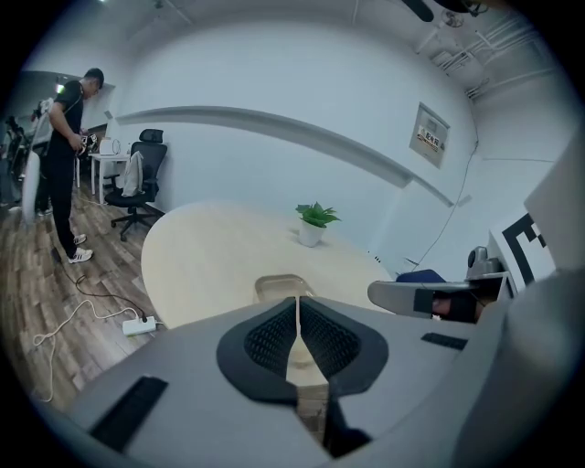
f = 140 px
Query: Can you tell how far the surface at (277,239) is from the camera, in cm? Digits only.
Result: 53.2
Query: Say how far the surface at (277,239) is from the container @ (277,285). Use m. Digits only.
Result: 0.288
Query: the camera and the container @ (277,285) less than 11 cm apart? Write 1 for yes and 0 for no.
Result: 0
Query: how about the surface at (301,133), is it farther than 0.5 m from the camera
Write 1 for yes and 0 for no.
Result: 1
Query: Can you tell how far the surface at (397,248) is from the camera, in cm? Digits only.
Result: 133.3
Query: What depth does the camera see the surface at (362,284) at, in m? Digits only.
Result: 0.426
